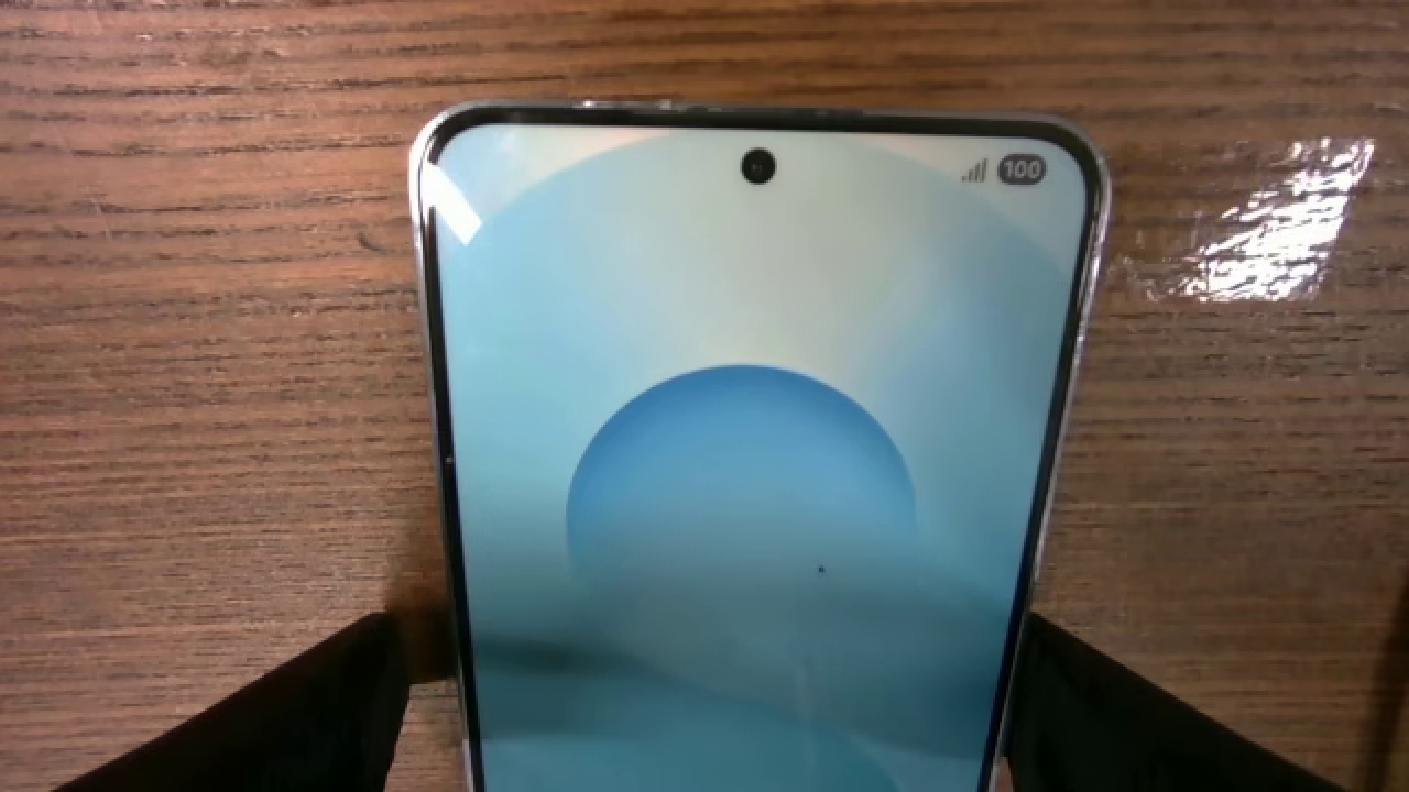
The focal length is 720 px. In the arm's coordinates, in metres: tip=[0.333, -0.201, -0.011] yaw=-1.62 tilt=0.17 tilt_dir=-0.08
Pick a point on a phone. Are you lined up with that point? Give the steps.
Phone: pixel (756, 298)
Spot straight below the gripper: (698, 651)
Offset right in the picture ≈ 0.007 m
Offset up in the picture ≈ 0.047 m
Picture right, in the arm's axes = (cos(yaw), sin(yaw)) = (cos(-1.62), sin(-1.62)) = (-0.049, -0.999)
Picture up, in the arm's axes = (-sin(yaw), cos(yaw)) = (0.999, -0.049)
Move = offset right × picture right + offset up × picture up = 0.007 × (-0.049, -0.999) + 0.047 × (0.999, -0.049) = (0.047, -0.009) m
Goal = tip + move = (0.333, -0.201) + (0.047, -0.009) = (0.380, -0.210) m
Distance to move = √(0.047² + (-0.009)²) = 0.048 m
Lined up (within 0.02 m)? 0.048 ≥ 0.02, so no
